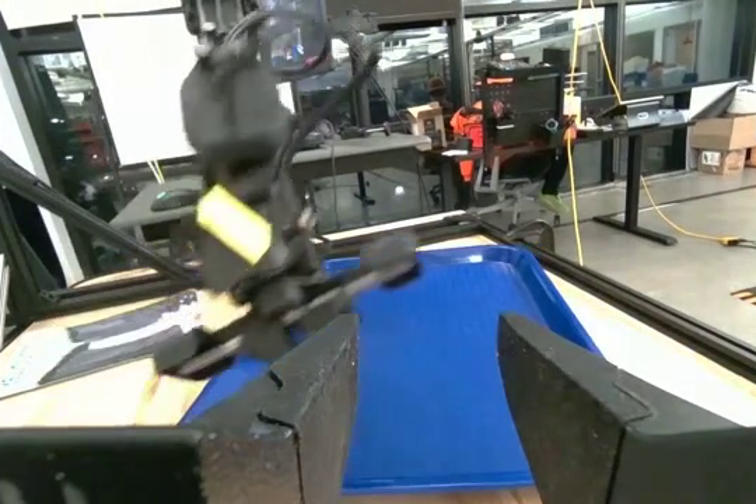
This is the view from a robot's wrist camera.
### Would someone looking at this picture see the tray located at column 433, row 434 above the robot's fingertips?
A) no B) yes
A) no

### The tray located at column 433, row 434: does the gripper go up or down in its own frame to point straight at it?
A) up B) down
B) down

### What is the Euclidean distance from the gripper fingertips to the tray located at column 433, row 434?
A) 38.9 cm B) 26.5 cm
B) 26.5 cm

